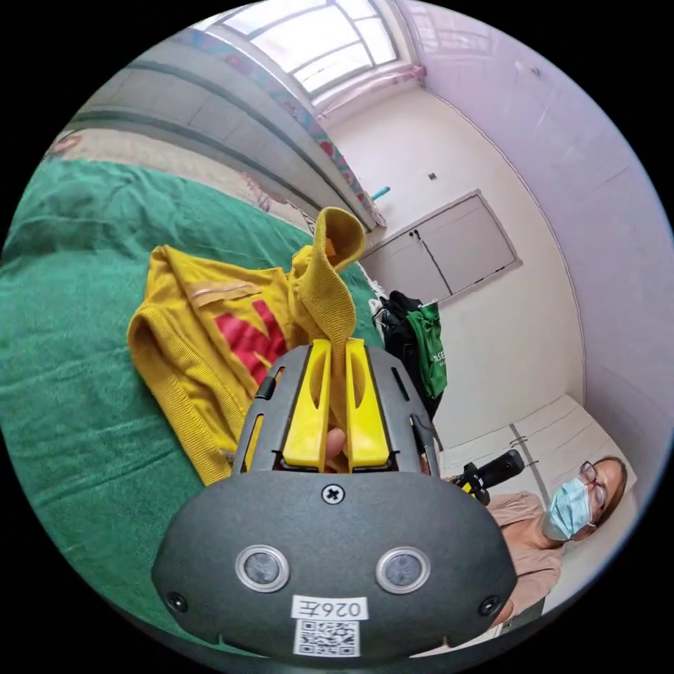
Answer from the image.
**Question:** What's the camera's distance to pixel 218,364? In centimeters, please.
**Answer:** Around 19.4 cm

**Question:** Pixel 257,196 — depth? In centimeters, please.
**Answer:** Around 45.8 cm

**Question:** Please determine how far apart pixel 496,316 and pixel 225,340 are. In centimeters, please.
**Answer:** Around 255.2 cm

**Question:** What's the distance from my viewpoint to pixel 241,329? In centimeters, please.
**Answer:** Around 22.6 cm

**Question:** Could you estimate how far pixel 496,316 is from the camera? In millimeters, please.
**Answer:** Around 1840 mm

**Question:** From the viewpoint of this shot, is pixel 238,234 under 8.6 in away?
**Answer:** No

